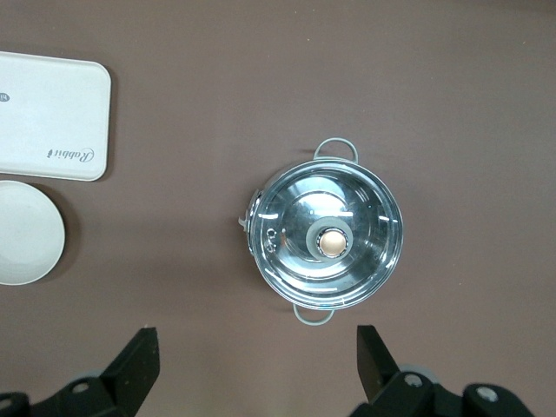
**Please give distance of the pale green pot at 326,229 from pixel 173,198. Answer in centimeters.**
32.0 centimetres.

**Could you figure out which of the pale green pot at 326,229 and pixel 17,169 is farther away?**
Pixel 17,169.

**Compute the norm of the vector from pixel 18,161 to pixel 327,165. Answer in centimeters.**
58.1 centimetres.

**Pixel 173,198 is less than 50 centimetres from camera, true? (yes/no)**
No.

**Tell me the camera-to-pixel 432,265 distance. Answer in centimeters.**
67.6 centimetres.

